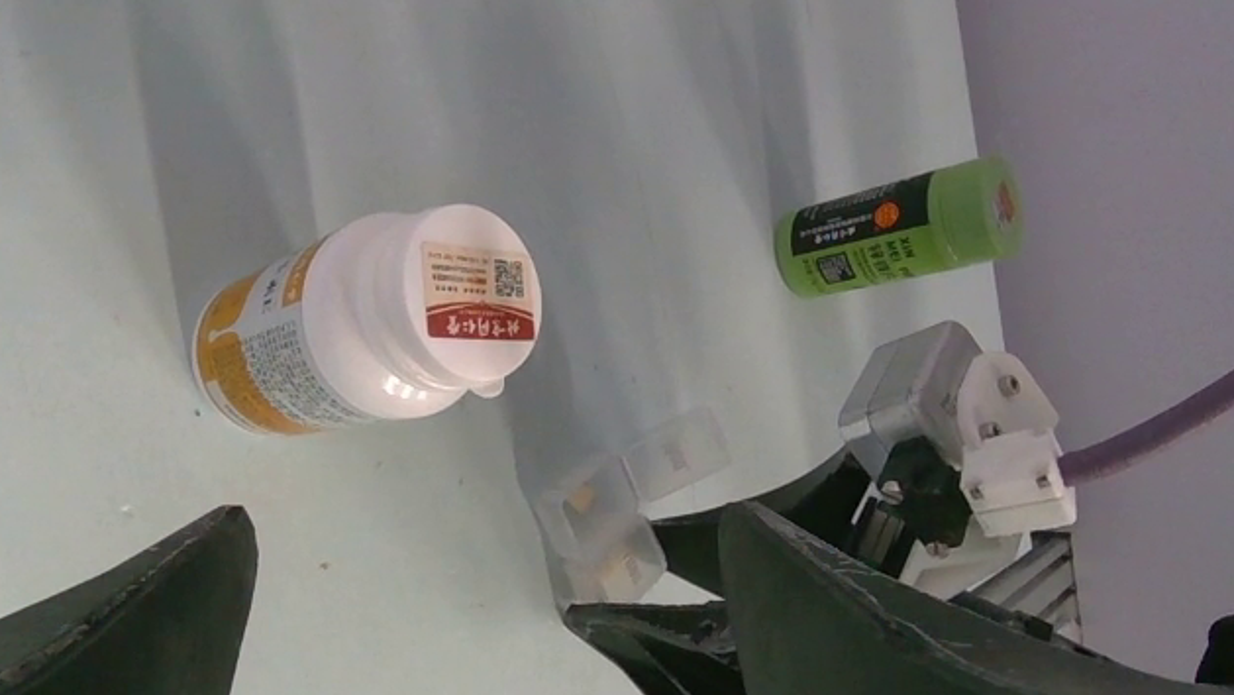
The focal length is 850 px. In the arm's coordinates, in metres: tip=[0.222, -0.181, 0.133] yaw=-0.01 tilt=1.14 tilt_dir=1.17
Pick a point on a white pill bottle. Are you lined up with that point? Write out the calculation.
White pill bottle: pixel (381, 326)
Spot straight below the gripper: (208, 527)
Offset right in the image ≈ -0.001 m
Offset up in the image ≈ 0.042 m
Image right, in the arm's axes = (cos(yaw), sin(yaw)) = (cos(-0.01), sin(-0.01)) = (1.000, -0.010)
Image up, in the arm's axes = (-sin(yaw), cos(yaw)) = (0.010, 1.000)
Move = offset right × image right + offset up × image up = -0.001 × (1.000, -0.010) + 0.042 × (0.010, 1.000) = (-0.001, 0.042) m
New position = tip + move = (0.222, -0.181) + (-0.001, 0.042) = (0.221, -0.139) m
Distance to move = √((-0.001)² + 0.042²) = 0.042 m
Lined up (within 0.02 m)? 0.042 ≥ 0.02, so no
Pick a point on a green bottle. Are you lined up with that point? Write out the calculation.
Green bottle: pixel (936, 220)
Spot straight below the gripper: (208, 527)
Offset right in the image ≈ 0.311 m
Offset up in the image ≈ 0.143 m
Image right, in the arm's axes = (cos(yaw), sin(yaw)) = (cos(-0.01), sin(-0.01)) = (1.000, -0.010)
Image up, in the arm's axes = (-sin(yaw), cos(yaw)) = (0.010, 1.000)
Move = offset right × image right + offset up × image up = 0.311 × (1.000, -0.010) + 0.143 × (0.010, 1.000) = (0.312, 0.140) m
New position = tip + move = (0.222, -0.181) + (0.312, 0.140) = (0.534, -0.041) m
Distance to move = √(0.312² + 0.140²) = 0.342 m
Lined up (within 0.02 m)? 0.342 ≥ 0.02, so no
